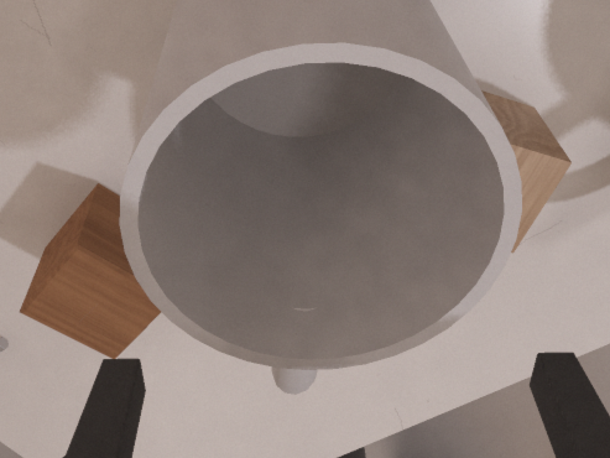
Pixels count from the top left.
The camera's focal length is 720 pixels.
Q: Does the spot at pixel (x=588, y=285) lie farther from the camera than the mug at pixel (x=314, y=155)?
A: Yes
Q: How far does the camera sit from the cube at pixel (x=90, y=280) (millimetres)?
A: That's 203 mm.
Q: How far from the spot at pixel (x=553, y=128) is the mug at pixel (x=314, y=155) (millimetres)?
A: I'd say 75 mm.
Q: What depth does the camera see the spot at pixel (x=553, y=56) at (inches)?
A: 8.0 in or so.
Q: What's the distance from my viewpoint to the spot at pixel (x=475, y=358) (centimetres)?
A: Estimated at 27.7 cm.
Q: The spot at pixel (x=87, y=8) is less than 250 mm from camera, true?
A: Yes
